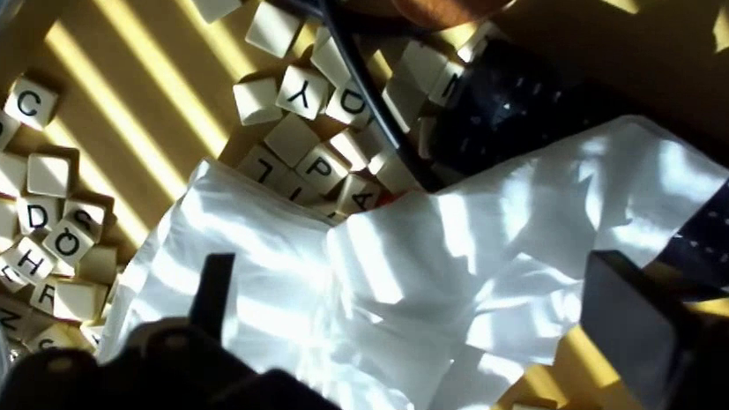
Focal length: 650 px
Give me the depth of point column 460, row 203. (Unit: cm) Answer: It's roughly 24.5 cm from the lens.
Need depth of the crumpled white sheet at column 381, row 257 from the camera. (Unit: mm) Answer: It's roughly 244 mm from the lens.
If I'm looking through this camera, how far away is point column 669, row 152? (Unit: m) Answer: The camera is 0.264 m from point column 669, row 152.
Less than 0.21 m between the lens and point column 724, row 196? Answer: No.
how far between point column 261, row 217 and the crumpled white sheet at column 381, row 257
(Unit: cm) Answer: About 5.6 cm apart.
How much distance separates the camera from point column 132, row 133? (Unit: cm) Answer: Close to 28.4 cm.
